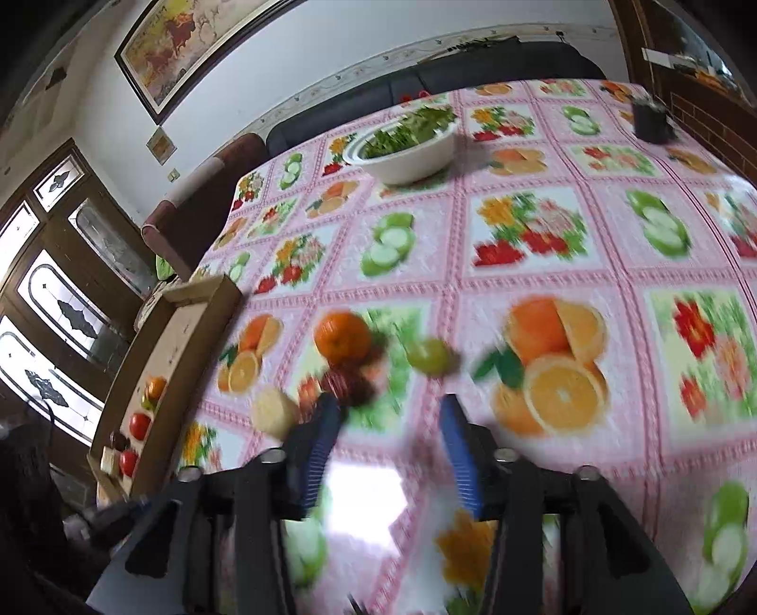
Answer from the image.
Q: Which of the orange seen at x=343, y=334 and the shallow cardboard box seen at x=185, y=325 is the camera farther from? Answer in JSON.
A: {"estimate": "shallow cardboard box"}
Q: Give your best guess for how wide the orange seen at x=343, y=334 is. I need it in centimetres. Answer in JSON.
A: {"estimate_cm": 3.6}
